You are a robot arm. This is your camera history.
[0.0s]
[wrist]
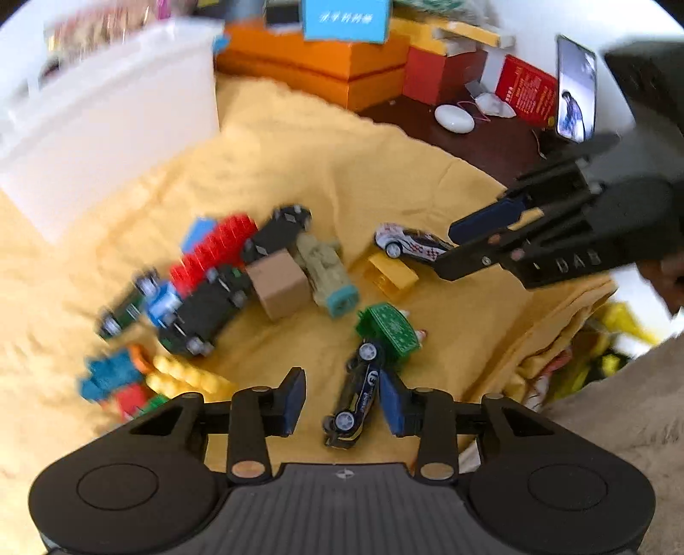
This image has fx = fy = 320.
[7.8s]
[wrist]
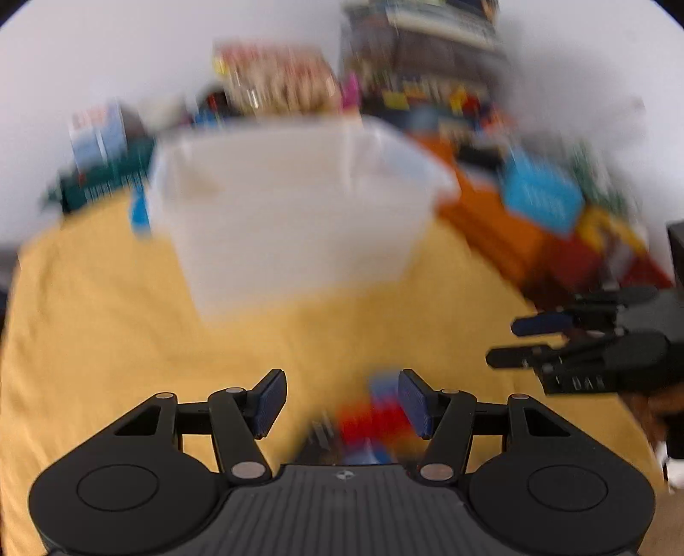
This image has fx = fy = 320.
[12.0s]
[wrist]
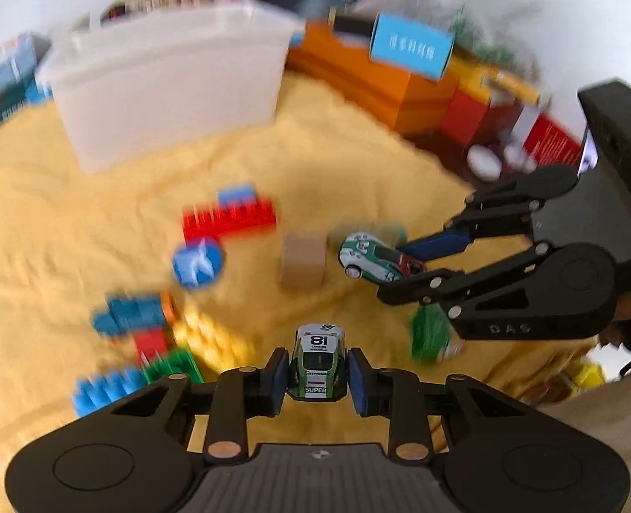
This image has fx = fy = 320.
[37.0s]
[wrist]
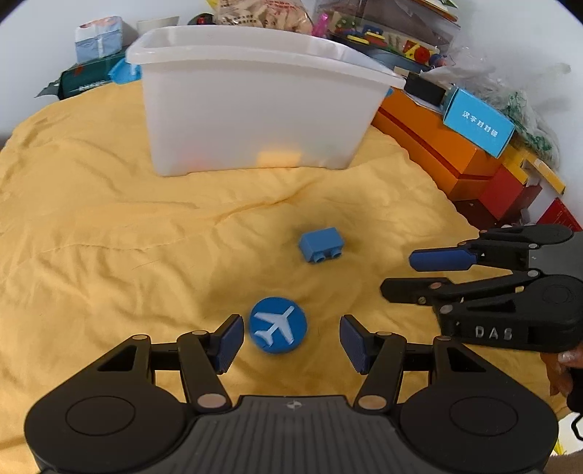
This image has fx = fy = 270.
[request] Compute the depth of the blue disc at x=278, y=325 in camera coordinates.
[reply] Approx. 17.4 centimeters
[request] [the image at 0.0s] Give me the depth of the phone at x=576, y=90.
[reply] Approx. 26.8 centimeters
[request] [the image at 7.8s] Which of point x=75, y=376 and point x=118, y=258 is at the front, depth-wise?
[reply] Point x=75, y=376
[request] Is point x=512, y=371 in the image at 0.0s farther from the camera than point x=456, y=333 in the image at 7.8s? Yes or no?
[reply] No
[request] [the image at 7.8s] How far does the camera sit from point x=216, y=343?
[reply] Approx. 28.5 centimeters
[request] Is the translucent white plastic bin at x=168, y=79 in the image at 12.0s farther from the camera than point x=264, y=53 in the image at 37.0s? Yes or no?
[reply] Yes
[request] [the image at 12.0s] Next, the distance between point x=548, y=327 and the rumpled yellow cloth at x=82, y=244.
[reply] Approx. 32.1 centimeters
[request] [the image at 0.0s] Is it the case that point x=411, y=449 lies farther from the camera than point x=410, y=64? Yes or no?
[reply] No
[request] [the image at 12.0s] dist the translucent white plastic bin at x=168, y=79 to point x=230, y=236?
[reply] Approx. 17.3 centimeters
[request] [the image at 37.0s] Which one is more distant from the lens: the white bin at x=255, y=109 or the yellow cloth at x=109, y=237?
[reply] The white bin
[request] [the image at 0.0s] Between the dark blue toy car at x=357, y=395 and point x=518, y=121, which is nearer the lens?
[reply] The dark blue toy car at x=357, y=395
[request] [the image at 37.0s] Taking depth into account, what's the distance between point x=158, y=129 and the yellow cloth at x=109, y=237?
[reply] Approx. 10.7 centimeters
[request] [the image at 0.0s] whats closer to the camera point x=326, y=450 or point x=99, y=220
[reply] Point x=326, y=450
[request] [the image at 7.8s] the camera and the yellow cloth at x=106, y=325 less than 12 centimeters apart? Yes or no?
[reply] No
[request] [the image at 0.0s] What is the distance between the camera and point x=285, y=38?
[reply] Approx. 31.1 centimeters
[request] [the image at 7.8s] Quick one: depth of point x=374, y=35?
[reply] Approx. 43.9 centimeters
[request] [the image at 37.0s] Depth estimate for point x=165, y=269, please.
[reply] Approx. 18.3 centimeters
